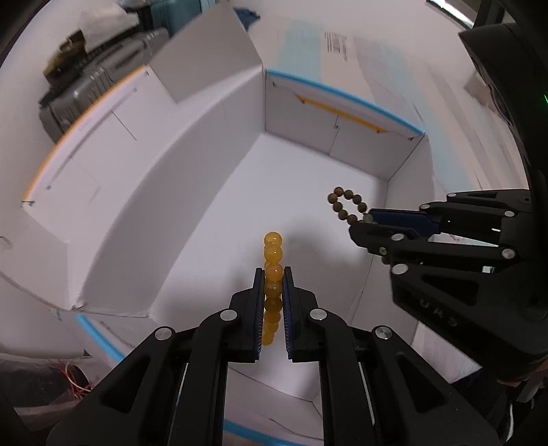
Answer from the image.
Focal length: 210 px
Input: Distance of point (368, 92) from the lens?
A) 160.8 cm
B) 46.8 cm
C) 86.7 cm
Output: B)
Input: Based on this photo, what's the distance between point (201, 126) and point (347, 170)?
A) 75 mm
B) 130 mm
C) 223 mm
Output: C)
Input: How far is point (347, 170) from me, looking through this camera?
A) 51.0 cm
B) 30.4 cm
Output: B)
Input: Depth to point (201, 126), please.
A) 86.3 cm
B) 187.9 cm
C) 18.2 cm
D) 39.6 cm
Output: C)
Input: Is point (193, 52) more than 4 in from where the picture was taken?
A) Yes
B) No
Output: A)
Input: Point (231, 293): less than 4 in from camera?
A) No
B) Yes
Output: A)
